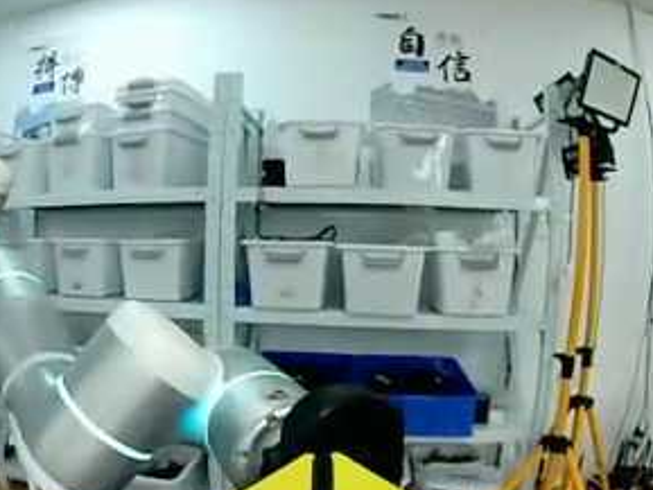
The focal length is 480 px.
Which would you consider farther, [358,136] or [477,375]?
[477,375]

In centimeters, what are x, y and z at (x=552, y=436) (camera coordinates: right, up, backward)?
(77.9, -64.3, -140.6)

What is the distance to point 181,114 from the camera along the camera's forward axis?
5.688ft

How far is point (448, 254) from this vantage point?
59.68 inches

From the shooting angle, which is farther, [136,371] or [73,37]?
[73,37]

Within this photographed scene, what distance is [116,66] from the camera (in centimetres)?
222.8

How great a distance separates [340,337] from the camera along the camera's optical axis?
2.133m

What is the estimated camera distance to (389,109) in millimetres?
2118

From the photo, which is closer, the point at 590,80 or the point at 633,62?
the point at 590,80

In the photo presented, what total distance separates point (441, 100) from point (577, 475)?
167.5 centimetres

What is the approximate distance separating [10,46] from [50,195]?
1.469 metres

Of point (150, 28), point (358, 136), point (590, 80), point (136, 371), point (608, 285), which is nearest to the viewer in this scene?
point (136, 371)

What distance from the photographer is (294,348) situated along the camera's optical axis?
2.144 metres

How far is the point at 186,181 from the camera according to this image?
5.968 feet

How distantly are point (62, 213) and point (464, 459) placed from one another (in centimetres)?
229.0

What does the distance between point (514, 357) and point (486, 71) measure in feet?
4.441

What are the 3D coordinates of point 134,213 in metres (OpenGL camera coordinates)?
(-0.905, 0.162, -2.129)

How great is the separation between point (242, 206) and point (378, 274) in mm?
653

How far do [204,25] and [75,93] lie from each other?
0.783m

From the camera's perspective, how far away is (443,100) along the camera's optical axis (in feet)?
6.902

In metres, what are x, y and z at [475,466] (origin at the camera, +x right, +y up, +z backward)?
(0.617, -0.898, -1.737)

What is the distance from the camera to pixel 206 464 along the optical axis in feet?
5.766

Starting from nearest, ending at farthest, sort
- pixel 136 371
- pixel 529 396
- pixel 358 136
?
1. pixel 136 371
2. pixel 358 136
3. pixel 529 396
